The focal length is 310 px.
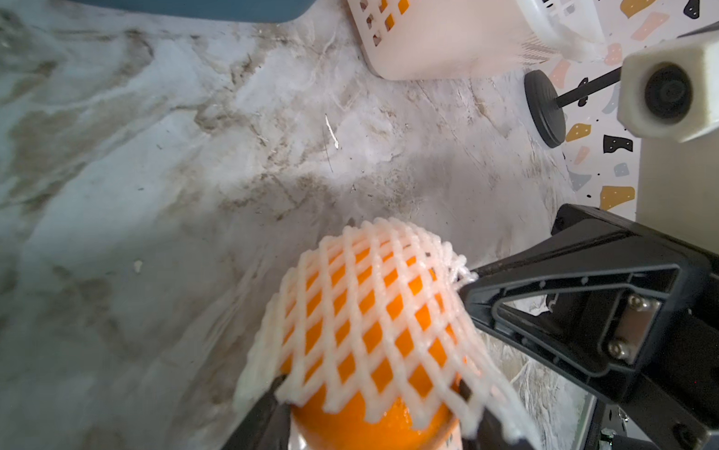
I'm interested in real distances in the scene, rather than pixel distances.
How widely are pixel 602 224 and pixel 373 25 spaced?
15.7 centimetres

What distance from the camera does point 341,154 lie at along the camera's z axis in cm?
17.3

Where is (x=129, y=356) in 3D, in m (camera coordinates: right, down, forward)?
(-0.071, 0.038, 0.101)

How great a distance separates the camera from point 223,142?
0.432 ft

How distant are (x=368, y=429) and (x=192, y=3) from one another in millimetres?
146

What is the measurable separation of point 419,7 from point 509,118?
10.32 inches

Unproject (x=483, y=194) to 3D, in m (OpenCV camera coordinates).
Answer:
(0.115, -0.026, 0.279)

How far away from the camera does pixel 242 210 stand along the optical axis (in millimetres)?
132

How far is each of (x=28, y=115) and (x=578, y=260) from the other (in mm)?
193

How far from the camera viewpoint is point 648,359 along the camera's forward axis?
11.9 centimetres

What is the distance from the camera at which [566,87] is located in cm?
51.6

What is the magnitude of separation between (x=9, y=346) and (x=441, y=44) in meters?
0.192

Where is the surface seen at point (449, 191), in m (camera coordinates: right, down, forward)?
(0.071, -0.025, 0.241)

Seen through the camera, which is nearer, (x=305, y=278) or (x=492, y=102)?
(x=305, y=278)

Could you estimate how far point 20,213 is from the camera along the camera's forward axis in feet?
0.299

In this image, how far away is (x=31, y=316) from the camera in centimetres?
8.9

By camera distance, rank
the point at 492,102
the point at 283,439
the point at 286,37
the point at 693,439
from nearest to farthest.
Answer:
the point at 283,439 < the point at 693,439 < the point at 286,37 < the point at 492,102

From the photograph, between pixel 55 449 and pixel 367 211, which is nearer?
pixel 55 449

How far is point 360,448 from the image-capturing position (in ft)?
0.254

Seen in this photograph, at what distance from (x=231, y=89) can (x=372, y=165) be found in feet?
0.278

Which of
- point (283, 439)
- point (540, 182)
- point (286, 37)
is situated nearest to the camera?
point (283, 439)

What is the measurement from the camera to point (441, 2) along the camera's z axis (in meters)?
0.140

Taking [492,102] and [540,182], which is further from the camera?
[540,182]
